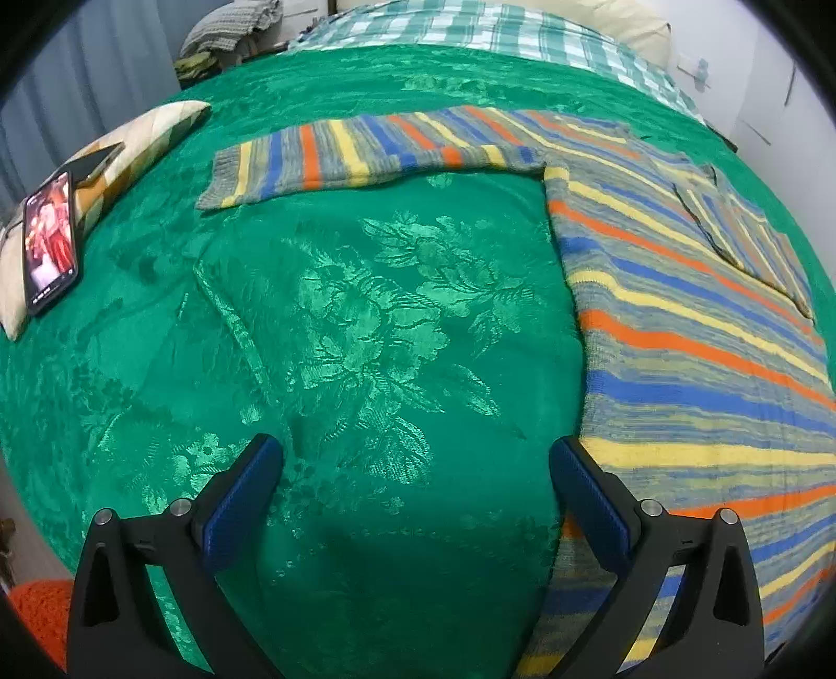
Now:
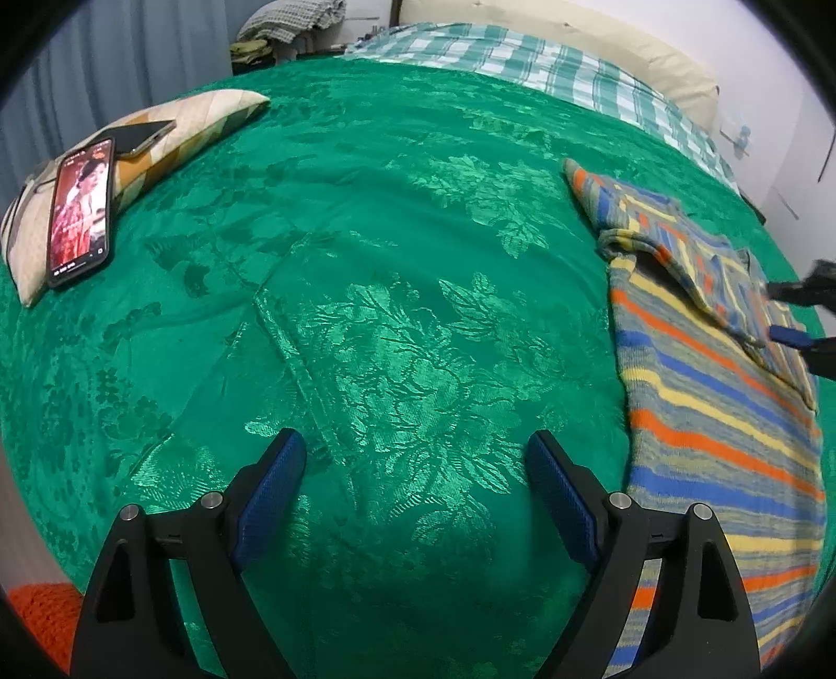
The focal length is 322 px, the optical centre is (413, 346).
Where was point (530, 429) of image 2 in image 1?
[461, 346]
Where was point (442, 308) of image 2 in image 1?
[363, 243]
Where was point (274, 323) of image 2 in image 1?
[210, 287]
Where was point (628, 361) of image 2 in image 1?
[573, 266]
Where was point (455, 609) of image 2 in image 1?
[398, 544]
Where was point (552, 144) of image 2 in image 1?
[487, 90]
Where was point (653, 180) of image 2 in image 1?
[600, 111]
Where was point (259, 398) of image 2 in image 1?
[201, 354]
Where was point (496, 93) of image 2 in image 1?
[434, 57]
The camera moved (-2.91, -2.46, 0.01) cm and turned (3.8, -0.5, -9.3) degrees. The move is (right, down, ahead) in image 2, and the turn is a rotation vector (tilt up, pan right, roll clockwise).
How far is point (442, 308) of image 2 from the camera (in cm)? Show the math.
Match in image 1: (363, 243)
Lens distortion: small
Without the rotation = (363, 243) rotated by (-3.8, 0.5, 9.3) degrees = (382, 260)
Disparity in x = 382 − 442 = -60 px
Pixels from centre = 382 − 413 = -31 px
Depth = (focal length × move right − pixels from centre × move ahead) ÷ disparity = (322 × (-2.91) − (-31) × 0.01) ÷ (-60) = (-937.02 − (-0.31)) ÷ (-60) = -936.71 ÷ (-60) = 15.6 cm
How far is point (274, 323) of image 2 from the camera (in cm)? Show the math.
Match in image 1: (210, 287)
Lens distortion: too large to triangulate
Depth ≈ 13.9 cm
